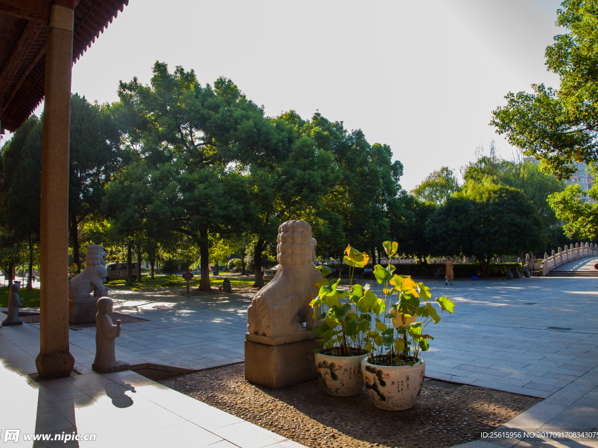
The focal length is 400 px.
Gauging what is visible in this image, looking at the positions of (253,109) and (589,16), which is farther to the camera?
(253,109)

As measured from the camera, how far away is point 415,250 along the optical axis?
103ft

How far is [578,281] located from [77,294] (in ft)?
84.7

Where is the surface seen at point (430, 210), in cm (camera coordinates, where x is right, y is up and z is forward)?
(1081, 113, 3263)

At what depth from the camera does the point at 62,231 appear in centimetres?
482

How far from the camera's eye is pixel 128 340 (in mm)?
7828

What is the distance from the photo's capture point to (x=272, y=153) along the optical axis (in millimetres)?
18905

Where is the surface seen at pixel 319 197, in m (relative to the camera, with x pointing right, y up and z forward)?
(0.96, 1.24, 18.70)

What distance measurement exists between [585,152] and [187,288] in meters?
15.8

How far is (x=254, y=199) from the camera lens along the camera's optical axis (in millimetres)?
17209

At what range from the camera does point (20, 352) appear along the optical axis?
6293 mm

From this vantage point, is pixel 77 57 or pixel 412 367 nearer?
pixel 412 367

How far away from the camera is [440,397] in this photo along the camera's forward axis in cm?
437

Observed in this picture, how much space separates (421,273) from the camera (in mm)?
31579

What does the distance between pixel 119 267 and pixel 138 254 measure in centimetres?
274

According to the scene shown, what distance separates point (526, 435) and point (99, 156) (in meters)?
22.4

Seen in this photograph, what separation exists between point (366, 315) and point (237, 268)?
4183 cm

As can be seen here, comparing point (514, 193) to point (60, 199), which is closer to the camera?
point (60, 199)

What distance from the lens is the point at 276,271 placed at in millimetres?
5313

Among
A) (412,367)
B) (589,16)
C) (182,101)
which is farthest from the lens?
(182,101)

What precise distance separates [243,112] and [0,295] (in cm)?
1469

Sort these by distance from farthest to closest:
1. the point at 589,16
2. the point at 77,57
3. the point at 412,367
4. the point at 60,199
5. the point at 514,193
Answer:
1. the point at 514,193
2. the point at 589,16
3. the point at 77,57
4. the point at 60,199
5. the point at 412,367

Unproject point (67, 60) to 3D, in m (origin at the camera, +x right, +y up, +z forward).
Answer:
(-2.95, 2.08, 5.01)
